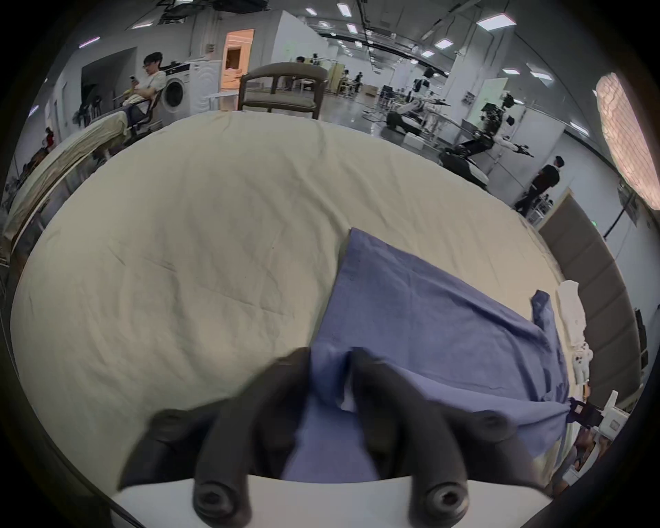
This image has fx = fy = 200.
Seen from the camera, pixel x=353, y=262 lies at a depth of 234 millimetres.
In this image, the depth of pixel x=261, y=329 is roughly 168 millimetres.
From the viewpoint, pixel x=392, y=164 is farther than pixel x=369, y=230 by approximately 203 millimetres.
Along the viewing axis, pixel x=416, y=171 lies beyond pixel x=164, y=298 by 354 millimetres.
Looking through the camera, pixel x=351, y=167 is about 402 millimetres away.
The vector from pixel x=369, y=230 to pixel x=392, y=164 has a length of 329 millimetres.
